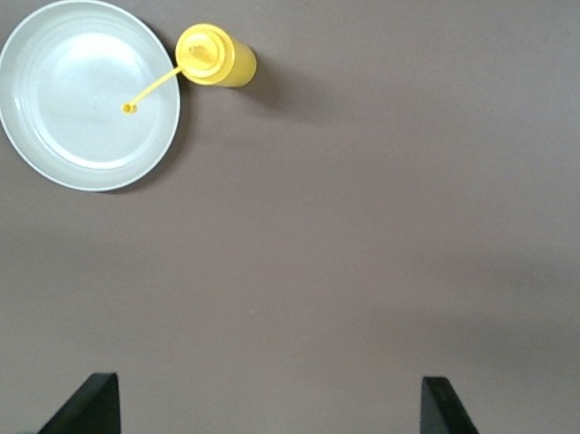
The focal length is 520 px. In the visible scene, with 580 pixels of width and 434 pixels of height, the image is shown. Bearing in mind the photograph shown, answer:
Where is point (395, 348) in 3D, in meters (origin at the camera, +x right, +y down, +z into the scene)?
(0.122, 0.152, 0.599)

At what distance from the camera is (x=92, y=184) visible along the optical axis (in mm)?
565

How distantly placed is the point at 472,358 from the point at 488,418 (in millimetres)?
81

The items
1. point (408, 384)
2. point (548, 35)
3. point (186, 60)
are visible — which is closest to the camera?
point (186, 60)

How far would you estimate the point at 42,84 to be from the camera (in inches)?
22.18

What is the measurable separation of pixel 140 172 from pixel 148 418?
312 mm

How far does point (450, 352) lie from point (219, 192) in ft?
1.056

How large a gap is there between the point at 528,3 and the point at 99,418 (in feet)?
1.773

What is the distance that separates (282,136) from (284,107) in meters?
0.031

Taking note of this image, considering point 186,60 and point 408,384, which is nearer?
point 186,60

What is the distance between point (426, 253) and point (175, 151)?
0.984 feet

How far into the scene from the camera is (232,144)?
1.849ft

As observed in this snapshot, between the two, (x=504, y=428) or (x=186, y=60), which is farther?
(x=504, y=428)

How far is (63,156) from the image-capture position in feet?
1.888

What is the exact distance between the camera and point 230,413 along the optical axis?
25.11 inches

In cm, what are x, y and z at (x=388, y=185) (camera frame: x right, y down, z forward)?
(10.7, -3.4, 55.7)

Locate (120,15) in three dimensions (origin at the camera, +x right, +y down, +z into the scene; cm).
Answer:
(-17.3, -20.6, 52.4)

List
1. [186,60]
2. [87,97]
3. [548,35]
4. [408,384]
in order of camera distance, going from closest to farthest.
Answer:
[186,60]
[548,35]
[87,97]
[408,384]

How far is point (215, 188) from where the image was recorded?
1.893 ft

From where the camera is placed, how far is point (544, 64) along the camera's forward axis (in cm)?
51.6

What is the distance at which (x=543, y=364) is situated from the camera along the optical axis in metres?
0.587

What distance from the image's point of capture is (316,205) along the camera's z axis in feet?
1.869

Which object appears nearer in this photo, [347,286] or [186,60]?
[186,60]
